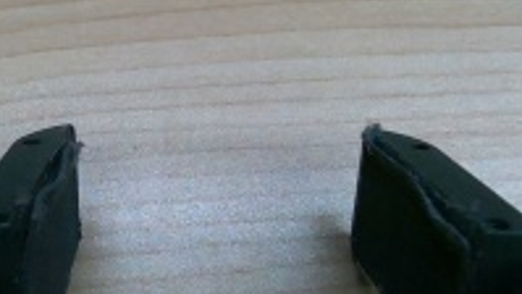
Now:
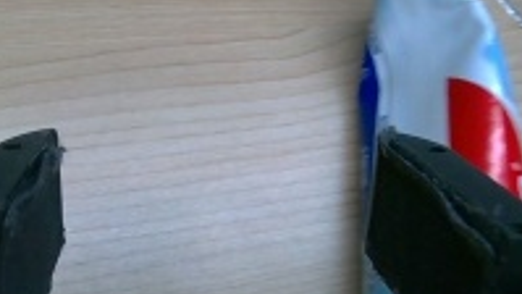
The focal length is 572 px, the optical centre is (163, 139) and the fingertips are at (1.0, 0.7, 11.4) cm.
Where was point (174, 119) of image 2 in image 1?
[373, 71]
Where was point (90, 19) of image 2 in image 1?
out of view
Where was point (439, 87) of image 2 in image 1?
out of view
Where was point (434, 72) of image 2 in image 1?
out of view
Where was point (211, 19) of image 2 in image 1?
out of view
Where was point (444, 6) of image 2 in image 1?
out of view
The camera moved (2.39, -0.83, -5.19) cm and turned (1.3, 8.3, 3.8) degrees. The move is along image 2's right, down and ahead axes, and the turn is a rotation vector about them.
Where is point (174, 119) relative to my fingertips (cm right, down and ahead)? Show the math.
Match in image 1: (373, 71)
Lens distortion: small
Without the rotation = (373, 71) rotated by (-1.3, -8.3, -3.8) degrees = (279, 76)
Disparity in x = 279 - 174 = 105 px
Pixels from centre = 279 - 163 = 116 px
Depth = (focal length * move right - pixels from centre * move ahead) / disparity = (572 * 2.39 - 116 * (-5.19)) / 105 = (1367.08 - (-602.04)) / 105 = 1969.12 / 105 = 18.8 cm
Right of the camera = (x - centre x) * depth / focal length = (174 - 163) * 18.8 / 572 = 0.4 cm
Down from the camera = (y - centre y) * depth / focal length = (119 - 139) * 18.8 / 572 = -0.7 cm
Offset = (right, down, depth) - fingertips = (0.4, -0.7, 18.8) - (1.0, 0.7, 11.4) = (-0.6, -1.4, 7.4) cm
Between the fingers? no
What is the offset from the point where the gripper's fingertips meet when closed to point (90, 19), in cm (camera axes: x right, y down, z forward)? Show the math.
Match in image 1: out of view, so can't triangulate
Estimated depth ~ 20.8 cm
Right of the camera = (x - centre x) * depth / focal length = (90 - 163) * 20.8 / 572 = -2.7 cm
Down from the camera = (y - centre y) * depth / focal length = (19 - 139) * 20.8 / 572 = -4.4 cm
Offset = (right, down, depth) - fingertips = (-2.7, -4.4, 20.8) - (1.0, 0.7, 11.4) = (-3.7, -5.1, 9.4) cm
Between the fingers? no
